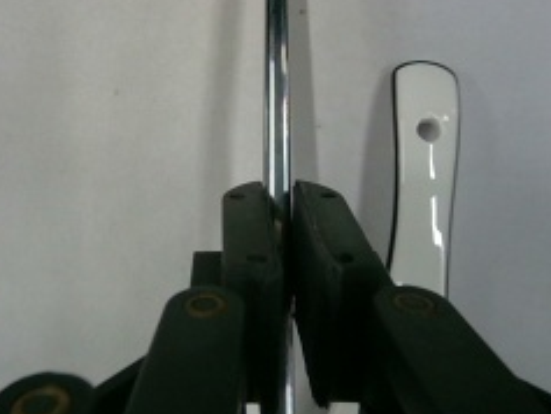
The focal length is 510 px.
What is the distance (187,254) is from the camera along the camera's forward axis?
0.137m

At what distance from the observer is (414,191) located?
12.8cm

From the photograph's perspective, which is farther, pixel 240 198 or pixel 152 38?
pixel 152 38

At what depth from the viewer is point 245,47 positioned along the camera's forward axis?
0.135 meters

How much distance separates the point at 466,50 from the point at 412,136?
0.104ft

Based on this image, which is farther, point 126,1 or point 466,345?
point 126,1

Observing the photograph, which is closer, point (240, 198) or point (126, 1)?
point (240, 198)

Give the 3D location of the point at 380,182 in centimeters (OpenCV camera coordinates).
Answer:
(2.8, -0.7, 13.8)

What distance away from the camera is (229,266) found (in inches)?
3.09

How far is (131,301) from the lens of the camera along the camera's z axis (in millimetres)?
136

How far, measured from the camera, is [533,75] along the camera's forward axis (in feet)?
0.457

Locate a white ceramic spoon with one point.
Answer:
(424, 189)

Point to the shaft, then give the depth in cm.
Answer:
(275, 50), 13.2 cm

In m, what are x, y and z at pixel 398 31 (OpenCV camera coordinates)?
(0.033, -0.047, 0.137)

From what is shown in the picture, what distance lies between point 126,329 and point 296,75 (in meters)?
0.083

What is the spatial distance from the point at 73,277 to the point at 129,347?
2.5 centimetres

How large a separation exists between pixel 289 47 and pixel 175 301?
0.287 feet

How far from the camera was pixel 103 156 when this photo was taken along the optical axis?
13.5 cm

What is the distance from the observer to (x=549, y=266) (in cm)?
14.2
